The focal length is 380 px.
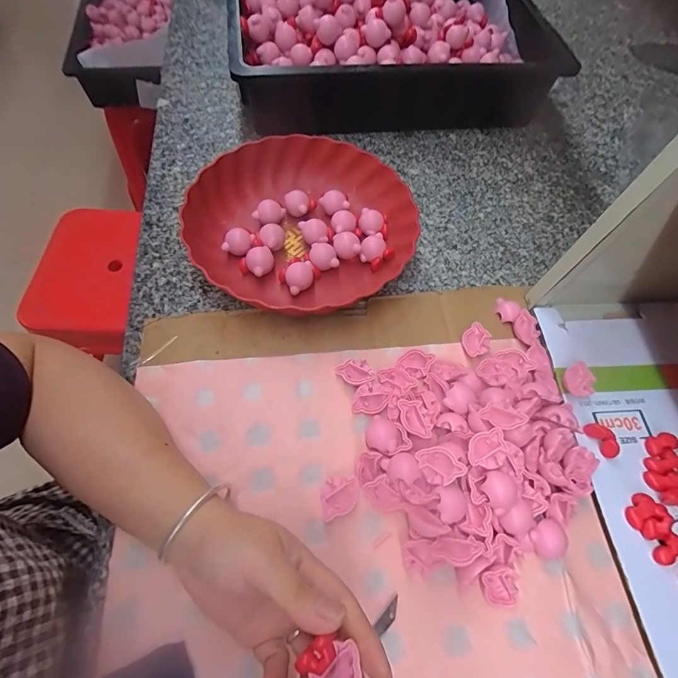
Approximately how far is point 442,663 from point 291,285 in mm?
332

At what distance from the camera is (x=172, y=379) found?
34.7 cm

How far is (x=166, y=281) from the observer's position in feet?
1.312

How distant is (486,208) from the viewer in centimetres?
48.3

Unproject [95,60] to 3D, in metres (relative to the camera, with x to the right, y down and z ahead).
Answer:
(-0.488, -0.557, 0.759)

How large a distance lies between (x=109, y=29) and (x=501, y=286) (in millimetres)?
982

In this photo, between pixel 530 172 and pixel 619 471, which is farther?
pixel 530 172

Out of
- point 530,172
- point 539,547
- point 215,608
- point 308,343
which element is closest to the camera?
point 215,608

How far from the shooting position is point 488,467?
0.297 m

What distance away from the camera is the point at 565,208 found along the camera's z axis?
0.493 metres

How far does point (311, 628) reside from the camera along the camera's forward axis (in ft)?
0.666

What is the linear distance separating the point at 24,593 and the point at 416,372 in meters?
0.312

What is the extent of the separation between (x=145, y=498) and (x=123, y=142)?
1114mm

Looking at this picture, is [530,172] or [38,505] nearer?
[38,505]

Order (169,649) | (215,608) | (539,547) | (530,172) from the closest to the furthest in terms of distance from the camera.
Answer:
(215,608) < (169,649) < (539,547) < (530,172)

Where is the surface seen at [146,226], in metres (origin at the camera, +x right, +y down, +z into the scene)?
(-0.218, -0.128, 0.429)

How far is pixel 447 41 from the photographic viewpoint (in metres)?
0.520

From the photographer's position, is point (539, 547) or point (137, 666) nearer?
point (137, 666)

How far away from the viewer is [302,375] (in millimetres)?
361

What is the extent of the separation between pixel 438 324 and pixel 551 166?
326 millimetres

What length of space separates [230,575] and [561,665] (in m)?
0.246

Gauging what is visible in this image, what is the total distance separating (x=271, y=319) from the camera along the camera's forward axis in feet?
1.266

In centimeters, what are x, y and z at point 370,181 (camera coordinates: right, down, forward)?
(3.8, -18.9, 45.6)
